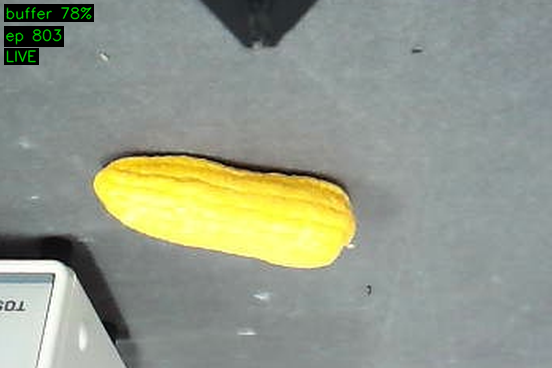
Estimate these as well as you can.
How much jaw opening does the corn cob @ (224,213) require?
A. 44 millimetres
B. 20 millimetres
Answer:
A
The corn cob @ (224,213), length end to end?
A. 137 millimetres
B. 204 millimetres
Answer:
A
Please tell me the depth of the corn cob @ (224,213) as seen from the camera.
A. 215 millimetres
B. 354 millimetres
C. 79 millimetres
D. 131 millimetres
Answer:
B
